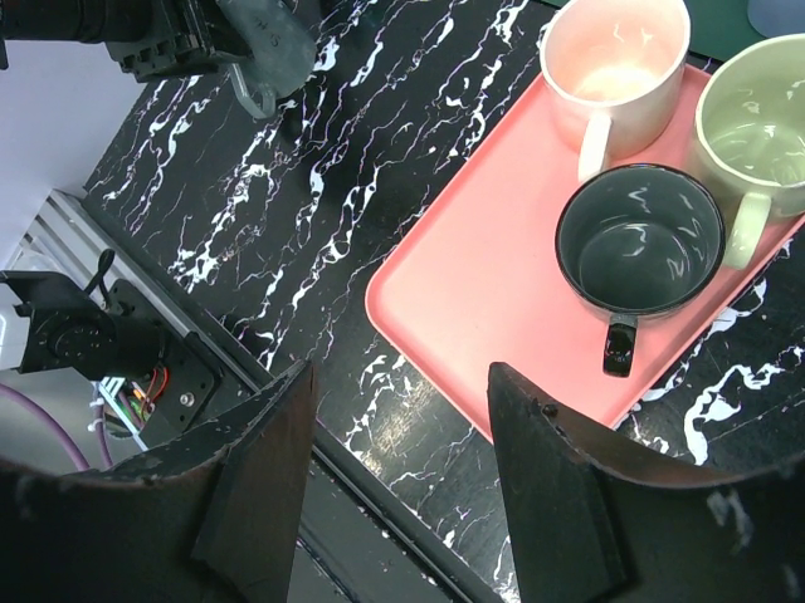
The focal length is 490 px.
### Which side of the upright black mug at (639, 259) do I put my fingers on to slide it farther from the gripper, left or right, in the camera view?
Left

### Would a rule saying the gripper must be to the left of the green mug at (755, 119), in the camera's view, be satisfied?
Yes

